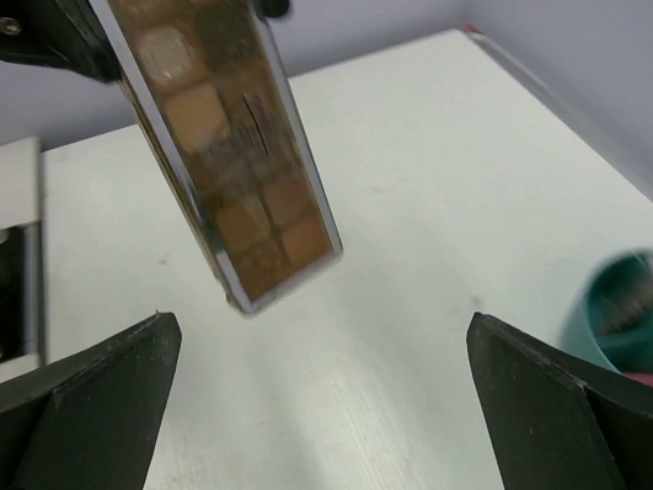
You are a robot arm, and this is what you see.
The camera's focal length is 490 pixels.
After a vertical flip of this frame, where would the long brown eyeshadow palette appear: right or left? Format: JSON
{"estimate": "left"}
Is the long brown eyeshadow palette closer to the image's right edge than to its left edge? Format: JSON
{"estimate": "no"}
